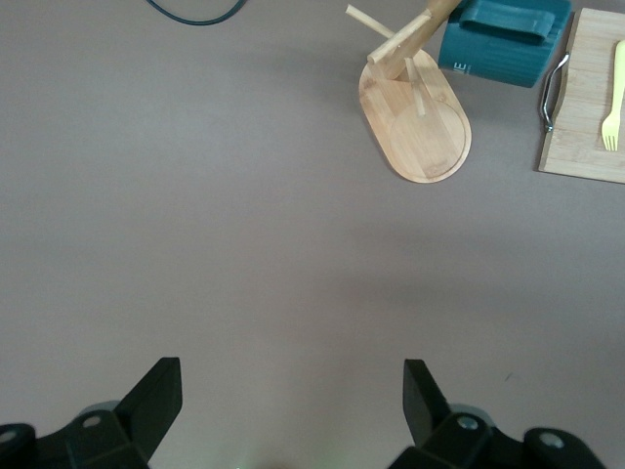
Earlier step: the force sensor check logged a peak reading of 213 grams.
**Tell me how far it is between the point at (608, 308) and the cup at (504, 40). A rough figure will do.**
It's about 21 in.

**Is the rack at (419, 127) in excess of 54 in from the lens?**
nope

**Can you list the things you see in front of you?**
I see a wooden stand with pegs, a teal mug, a wooden board with a metal handle, a light yellow fork, part of a dark blue curved object, and two black gripper fingers.

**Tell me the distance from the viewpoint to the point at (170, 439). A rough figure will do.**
Roughly 27 in.

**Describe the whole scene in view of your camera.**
A plain grey surface fills most of the view, with my two black gripper fingers at the bottom edge. Near the top, a teal mug is by a wooden stand with pegs, and a wooden board with a light yellow fork on it is at the upper right. A thin dark blue curve shows at the top edge, left of the stand.

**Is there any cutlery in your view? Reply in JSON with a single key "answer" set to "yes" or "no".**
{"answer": "yes"}

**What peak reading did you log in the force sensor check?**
213 grams

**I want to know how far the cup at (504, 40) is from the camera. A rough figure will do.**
I'd say 14 in.

